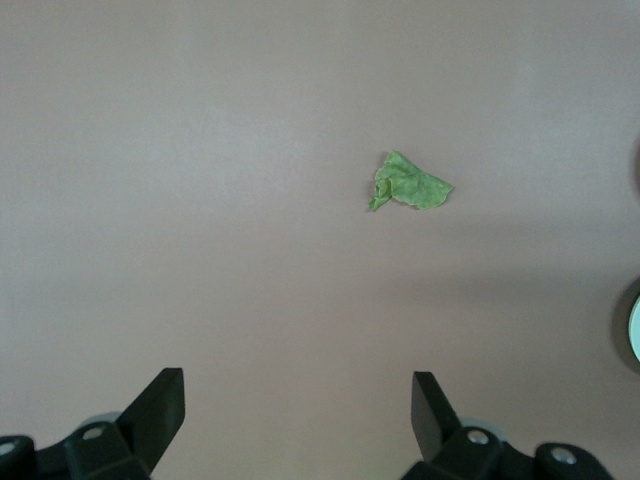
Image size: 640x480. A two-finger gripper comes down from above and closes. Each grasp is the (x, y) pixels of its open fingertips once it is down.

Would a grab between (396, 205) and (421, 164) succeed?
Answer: Yes

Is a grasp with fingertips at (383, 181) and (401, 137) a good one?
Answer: No

